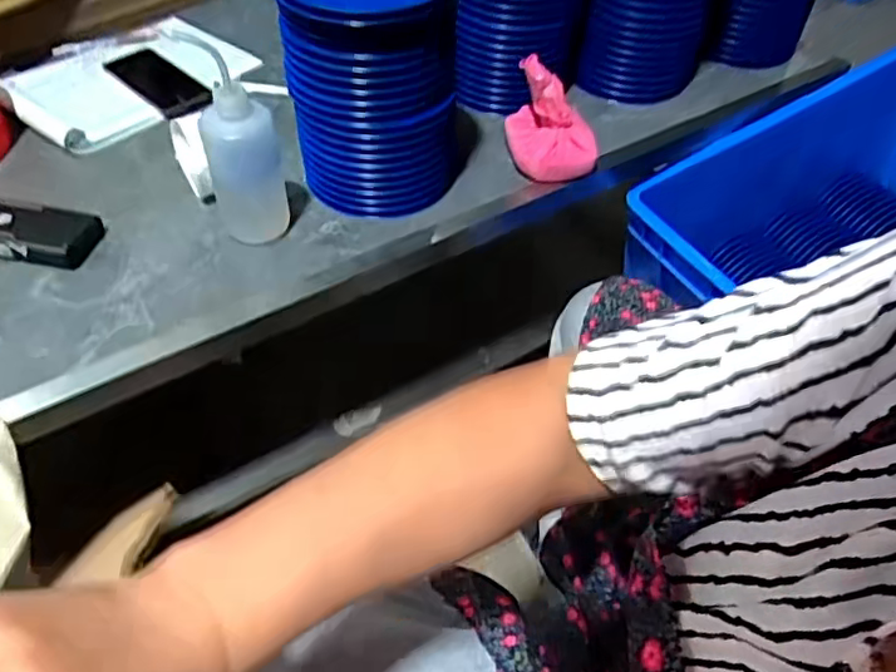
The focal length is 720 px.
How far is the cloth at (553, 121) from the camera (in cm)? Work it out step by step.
Edge pixels: (520, 61), (589, 173)
Actual span ≈ 15.5 cm
Span in the image = √((589 − 520)² + (173 − 61)²) = 132 px
Depth = focal length × actual span ÷ span in the image = 720 × 15.5 ÷ 132 = 84.5 cm
